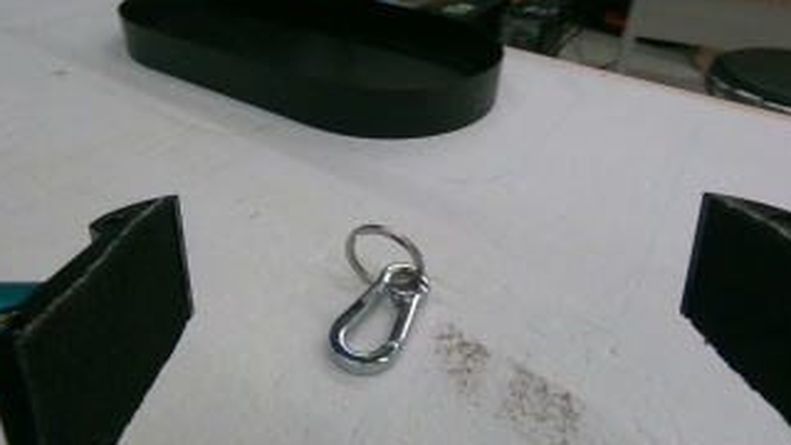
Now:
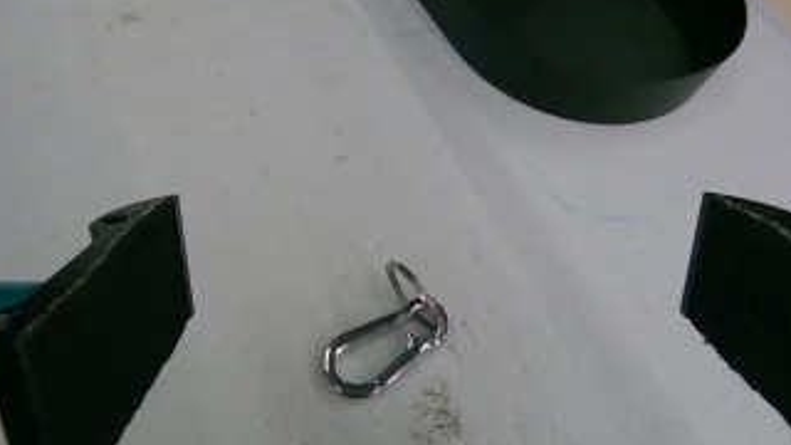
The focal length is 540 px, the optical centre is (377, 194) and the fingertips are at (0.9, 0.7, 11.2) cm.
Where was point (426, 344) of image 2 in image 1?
[415, 296]
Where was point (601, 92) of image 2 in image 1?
[437, 99]
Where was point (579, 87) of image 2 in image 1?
[419, 100]
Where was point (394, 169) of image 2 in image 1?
[306, 206]
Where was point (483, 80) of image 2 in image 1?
[343, 136]
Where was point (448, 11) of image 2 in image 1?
[290, 97]
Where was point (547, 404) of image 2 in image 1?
[539, 302]
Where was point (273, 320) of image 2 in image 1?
[260, 346]
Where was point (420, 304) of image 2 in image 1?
[391, 272]
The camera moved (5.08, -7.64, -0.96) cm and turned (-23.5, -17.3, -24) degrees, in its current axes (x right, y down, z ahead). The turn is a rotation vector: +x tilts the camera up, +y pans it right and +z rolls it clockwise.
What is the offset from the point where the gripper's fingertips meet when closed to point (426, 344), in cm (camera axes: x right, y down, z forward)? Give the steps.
In image 1: (415, 296)
Lens distortion: small
With the camera's turn undone = (415, 296) rotated by (23.5, 17.3, 24) degrees = (584, 119)
Parallax in y = 119 − 344 = -225 px
Pixels from centre = 119 − 194 = -75 px
Depth = (focal length × move down − pixels from centre × move ahead) ÷ parallax = (540 × (-7.64) − (-75) × (-0.96)) ÷ (-225) = (-4125.6 − 72) ÷ (-225) = -4197.6 ÷ (-225) = 18.7 cm
Right of the camera = (x − centre x) × depth ÷ focal length = (426 − 377) × 18.7 ÷ 540 = 1.7 cm
Down from the camera = (y − centre y) × depth ÷ focal length = (344 − 194) × 18.7 ÷ 540 = 5.2 cm
From the fingertips = (right, down, depth) − fingertips = (1.7, 5.2, 18.7) − (0.9, 0.7, 11.2) = (0.8, 4.5, 7.5) cm
Between the fingers? no
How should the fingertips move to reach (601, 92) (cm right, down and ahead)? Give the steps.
In image 1: (437, 99)
Lens distortion: small
With the camera's turn undone = (437, 99) rotated by (23.5, 17.3, 24) degrees = (738, -96)
Parallax in y = -96 − 92 = -188 px
Pixels from centre = -96 − 194 = -290 px
Depth = (focal length × move down − pixels from centre × move ahead) ÷ parallax = (540 × (-7.64) − (-290) × (-0.96)) ÷ (-188) = (-4125.6 − 278.4) ÷ (-188) = -4404 ÷ (-188) = 23.4 cm
Right of the camera = (x − centre x) × depth ÷ focal length = (601 − 377) × 23.4 ÷ 540 = 9.7 cm
Down from the camera = (y − centre y) × depth ÷ focal length = (92 − 194) × 23.4 ÷ 540 = -4.4 cm
From the fingertips = (right, down, depth) − fingertips = (9.7, -4.4, 23.4) − (0.9, 0.7, 11.2) = (8.8, -5.1, 12.2) cm
Between the fingers? no
